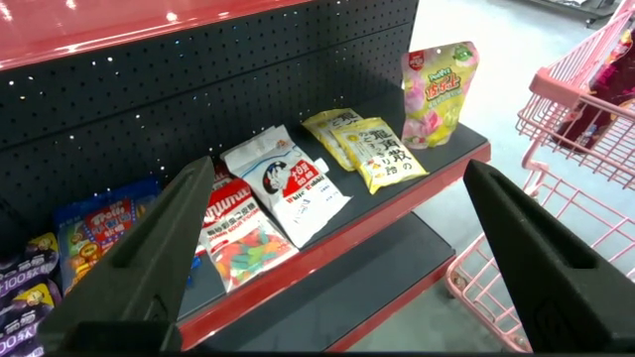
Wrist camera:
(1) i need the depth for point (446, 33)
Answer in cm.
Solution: 252.5 cm.
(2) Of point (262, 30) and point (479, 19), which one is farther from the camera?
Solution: Point (479, 19).
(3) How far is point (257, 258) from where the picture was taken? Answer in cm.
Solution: 50.7 cm.
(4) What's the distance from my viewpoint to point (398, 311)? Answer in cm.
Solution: 95.6 cm.
